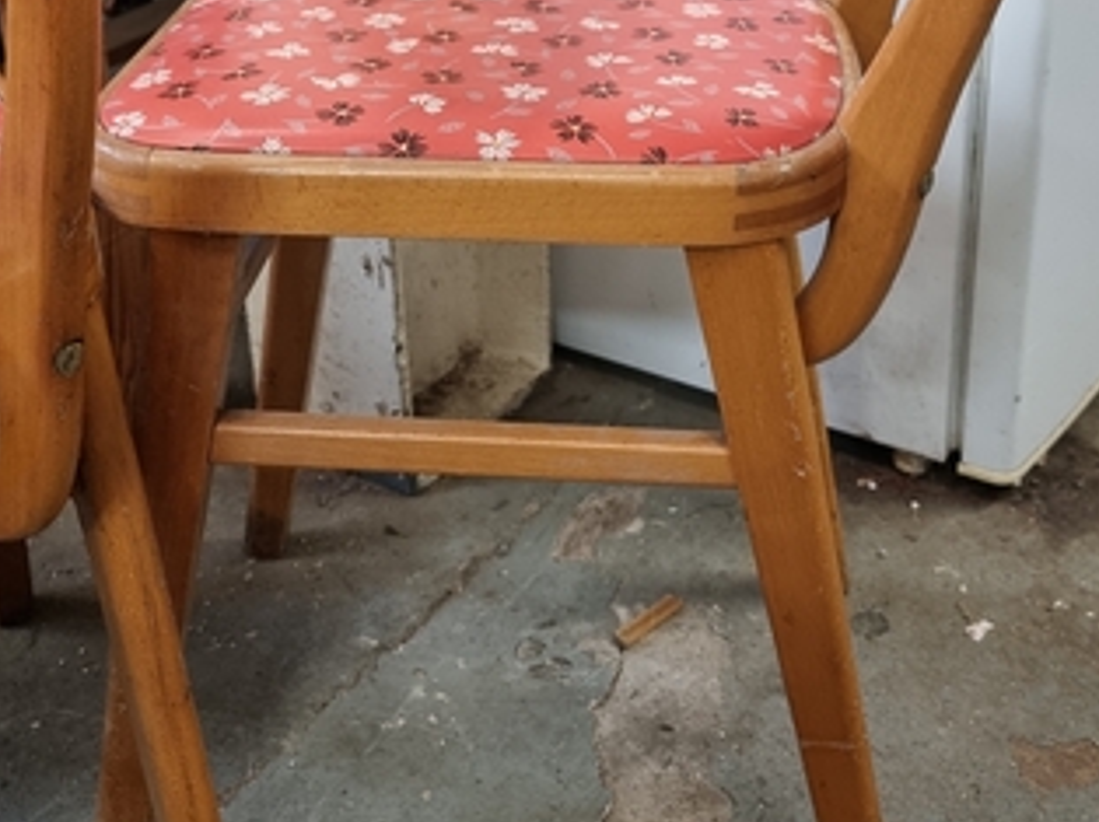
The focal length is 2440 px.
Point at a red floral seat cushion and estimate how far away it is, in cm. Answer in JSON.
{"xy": [488, 61], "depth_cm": 128.7}
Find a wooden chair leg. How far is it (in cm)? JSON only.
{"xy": [799, 557], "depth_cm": 127.1}
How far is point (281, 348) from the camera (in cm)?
156.8
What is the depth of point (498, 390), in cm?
188.6
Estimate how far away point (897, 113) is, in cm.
121.8
